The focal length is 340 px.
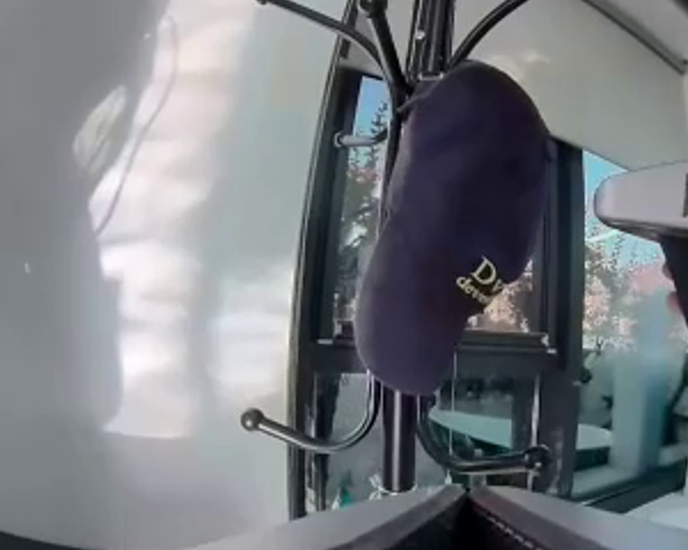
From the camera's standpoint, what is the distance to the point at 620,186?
128 millimetres

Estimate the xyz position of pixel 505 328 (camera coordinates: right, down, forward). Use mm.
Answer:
(451, 149, 895)

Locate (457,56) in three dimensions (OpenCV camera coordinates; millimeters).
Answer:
(98, -222, 309)

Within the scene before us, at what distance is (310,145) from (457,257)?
0.415m

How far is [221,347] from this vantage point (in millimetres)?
512

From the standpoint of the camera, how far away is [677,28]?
951 mm

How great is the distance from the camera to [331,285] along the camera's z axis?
2.654ft

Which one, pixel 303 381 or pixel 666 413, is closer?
pixel 303 381

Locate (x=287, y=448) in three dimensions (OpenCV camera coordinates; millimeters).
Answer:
(-97, 259, 507)

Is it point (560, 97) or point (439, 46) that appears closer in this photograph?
point (439, 46)

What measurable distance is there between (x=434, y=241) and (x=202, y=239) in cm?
40.4

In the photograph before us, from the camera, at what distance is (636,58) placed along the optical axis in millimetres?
1019

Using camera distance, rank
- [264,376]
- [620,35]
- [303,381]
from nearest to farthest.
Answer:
[264,376], [303,381], [620,35]

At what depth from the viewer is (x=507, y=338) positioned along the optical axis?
0.866 m

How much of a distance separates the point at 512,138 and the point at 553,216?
87.4 cm

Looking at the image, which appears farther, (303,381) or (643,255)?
(643,255)

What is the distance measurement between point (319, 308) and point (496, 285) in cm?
59.5

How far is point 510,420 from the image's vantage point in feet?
3.188

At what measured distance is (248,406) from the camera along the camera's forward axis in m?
0.503

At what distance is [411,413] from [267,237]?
358 mm

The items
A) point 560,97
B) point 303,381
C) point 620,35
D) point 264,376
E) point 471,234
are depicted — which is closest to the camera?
point 471,234

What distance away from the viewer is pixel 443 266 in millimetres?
230

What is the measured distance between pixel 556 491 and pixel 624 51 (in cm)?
172.7
